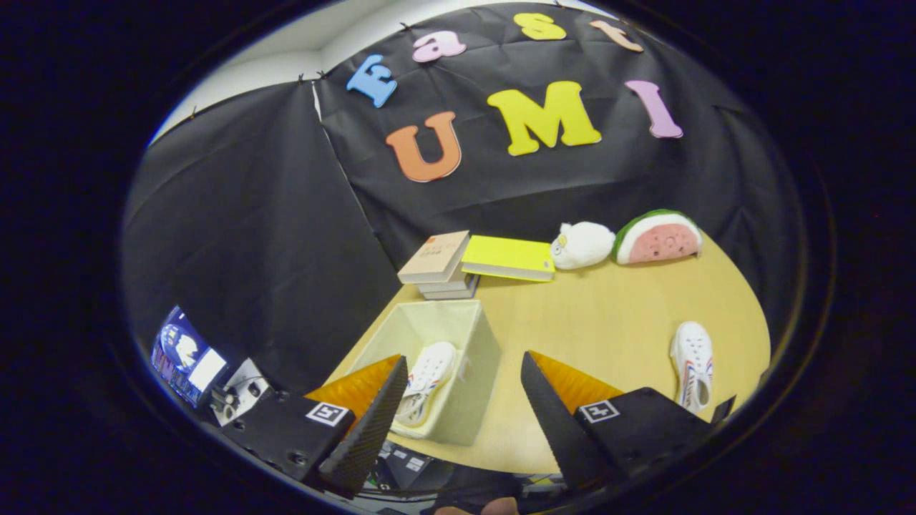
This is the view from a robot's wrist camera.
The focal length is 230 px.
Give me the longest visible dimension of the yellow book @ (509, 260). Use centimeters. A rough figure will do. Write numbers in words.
Twenty-seven centimetres.
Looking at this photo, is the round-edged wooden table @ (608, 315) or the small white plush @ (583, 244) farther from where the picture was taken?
The small white plush.
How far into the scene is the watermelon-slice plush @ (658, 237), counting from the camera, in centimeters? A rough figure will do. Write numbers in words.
Forty-five centimetres.
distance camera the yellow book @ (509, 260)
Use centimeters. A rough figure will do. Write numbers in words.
Sixty-six centimetres.
